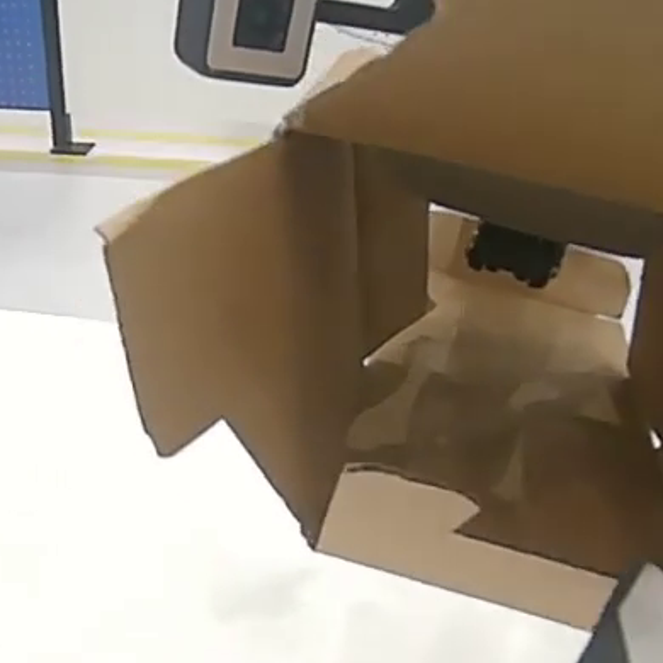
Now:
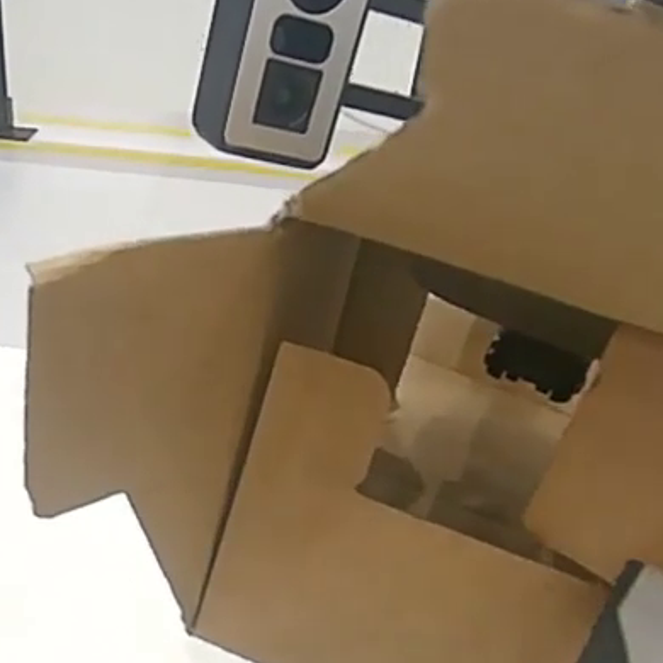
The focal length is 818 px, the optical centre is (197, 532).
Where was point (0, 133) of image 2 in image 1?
[59, 148]
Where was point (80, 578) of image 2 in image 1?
[118, 531]
